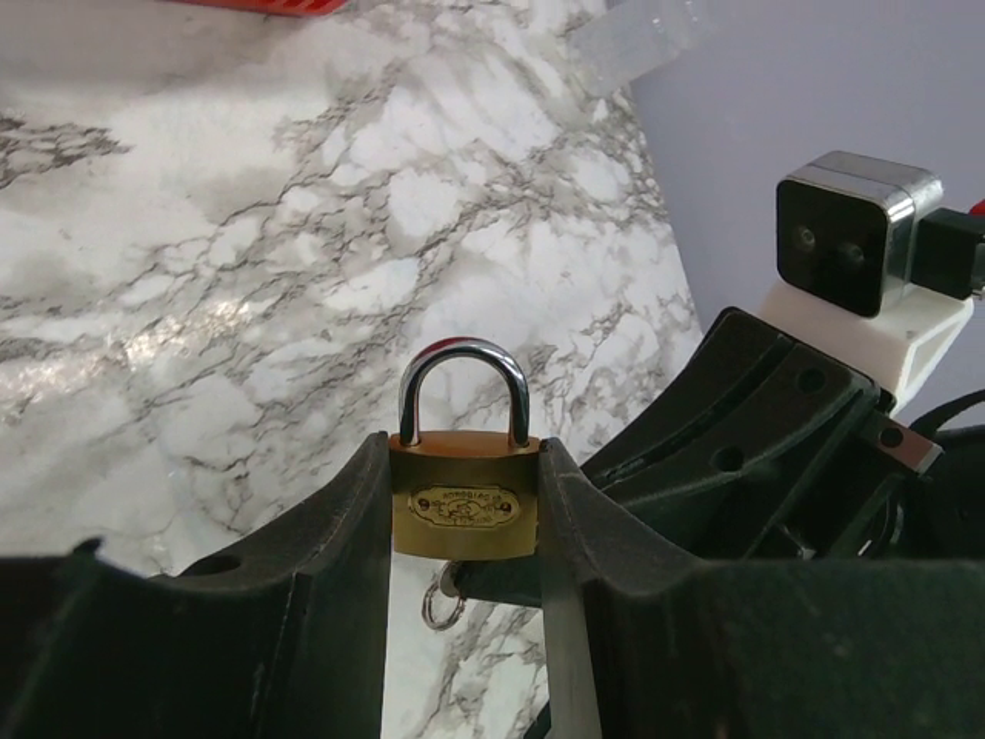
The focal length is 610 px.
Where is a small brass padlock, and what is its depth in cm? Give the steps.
Position in the image: (464, 484)
Edges: (464, 337), (464, 559)
Size in the image = 559 - 337 = 222 px
True size ≈ 5.5 cm
Distance from the camera = focal length * true size / size in the image = 610 * 5.5 / 222 = 15.1 cm
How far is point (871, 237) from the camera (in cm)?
17.6
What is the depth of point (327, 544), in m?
0.084
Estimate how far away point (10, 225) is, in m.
0.217
